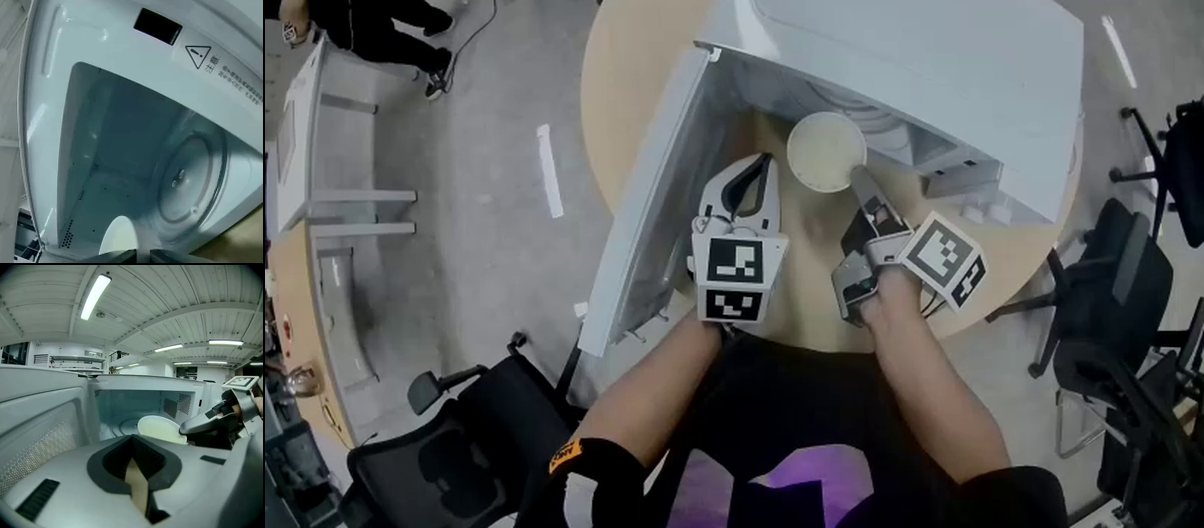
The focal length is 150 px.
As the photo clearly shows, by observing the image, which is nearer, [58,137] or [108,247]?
[58,137]

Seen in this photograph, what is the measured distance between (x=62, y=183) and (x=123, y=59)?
4.79 inches

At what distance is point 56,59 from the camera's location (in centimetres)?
8.7

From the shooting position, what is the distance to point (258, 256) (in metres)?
0.103

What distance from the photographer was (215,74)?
8.2 centimetres

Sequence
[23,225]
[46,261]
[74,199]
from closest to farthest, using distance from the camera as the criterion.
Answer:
[46,261], [74,199], [23,225]

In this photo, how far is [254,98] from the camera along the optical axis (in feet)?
0.274

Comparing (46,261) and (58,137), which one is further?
(46,261)

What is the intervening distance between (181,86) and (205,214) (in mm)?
168

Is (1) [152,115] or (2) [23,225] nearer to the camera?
(1) [152,115]

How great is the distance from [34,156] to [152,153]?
332 mm

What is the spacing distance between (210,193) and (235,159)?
5.6 centimetres

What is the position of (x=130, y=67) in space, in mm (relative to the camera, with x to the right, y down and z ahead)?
(-1, -35, 86)

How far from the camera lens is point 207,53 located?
7.8cm

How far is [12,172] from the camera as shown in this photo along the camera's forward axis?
285.8 cm

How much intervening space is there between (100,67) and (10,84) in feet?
10.019

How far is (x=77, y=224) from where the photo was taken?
260 millimetres

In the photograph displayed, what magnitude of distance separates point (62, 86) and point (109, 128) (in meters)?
0.306

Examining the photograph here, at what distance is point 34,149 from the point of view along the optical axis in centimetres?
11.5

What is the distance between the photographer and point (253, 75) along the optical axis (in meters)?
0.078

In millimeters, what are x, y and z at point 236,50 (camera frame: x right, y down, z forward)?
(54, -46, 71)

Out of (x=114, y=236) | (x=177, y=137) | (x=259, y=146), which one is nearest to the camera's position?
(x=259, y=146)

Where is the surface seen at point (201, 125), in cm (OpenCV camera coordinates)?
(13.3, -1.5, 28.4)
